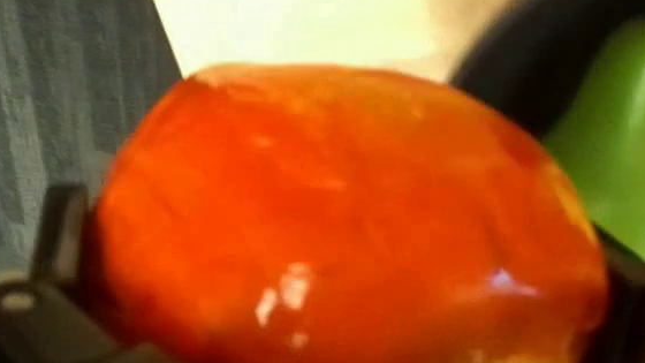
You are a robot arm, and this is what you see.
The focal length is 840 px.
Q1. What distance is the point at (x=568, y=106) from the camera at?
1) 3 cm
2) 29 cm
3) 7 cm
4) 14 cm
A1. 2

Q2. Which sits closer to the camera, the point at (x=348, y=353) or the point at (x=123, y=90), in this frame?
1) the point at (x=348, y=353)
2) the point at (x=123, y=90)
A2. 1

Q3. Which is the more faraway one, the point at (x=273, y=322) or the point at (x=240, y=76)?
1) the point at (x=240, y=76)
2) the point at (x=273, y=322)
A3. 1

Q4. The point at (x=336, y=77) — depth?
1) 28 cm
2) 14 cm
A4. 2

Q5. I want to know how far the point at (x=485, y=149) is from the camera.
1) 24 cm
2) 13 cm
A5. 2

